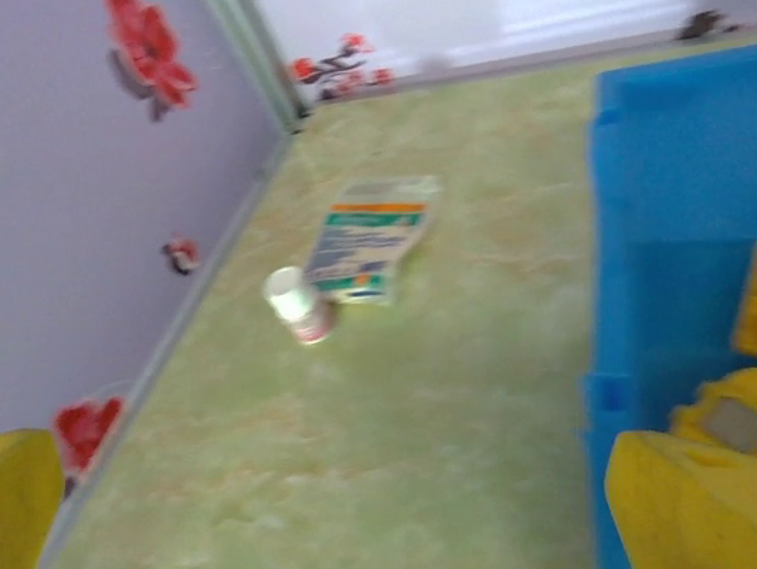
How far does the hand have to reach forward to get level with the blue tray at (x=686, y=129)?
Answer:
approx. 191 mm
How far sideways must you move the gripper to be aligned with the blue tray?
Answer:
right: 166 mm
